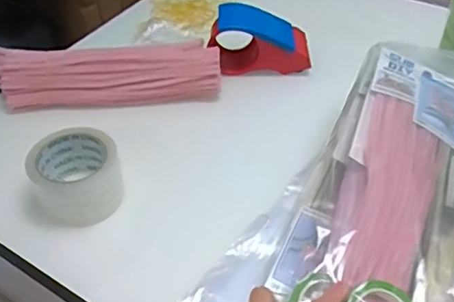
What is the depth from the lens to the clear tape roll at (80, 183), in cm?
62.4
